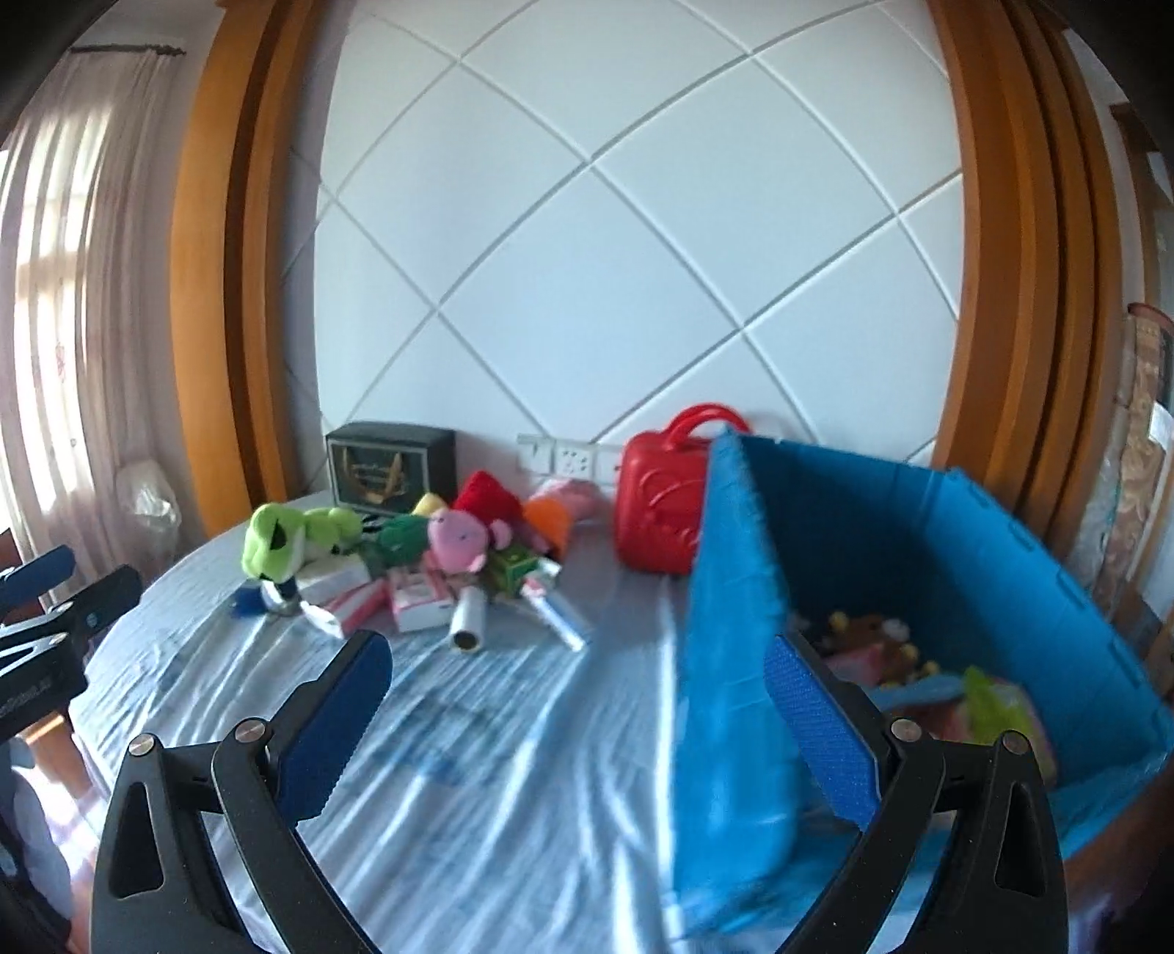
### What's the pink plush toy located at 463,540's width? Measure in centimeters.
~8.9 centimeters

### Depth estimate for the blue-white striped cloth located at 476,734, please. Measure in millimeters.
~461 millimeters

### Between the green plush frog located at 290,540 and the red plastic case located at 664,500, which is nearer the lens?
the green plush frog

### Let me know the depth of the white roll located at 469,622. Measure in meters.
~0.591 meters

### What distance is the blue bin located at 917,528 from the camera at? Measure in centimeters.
~56.1 centimeters

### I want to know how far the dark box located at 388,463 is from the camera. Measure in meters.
~0.848 meters

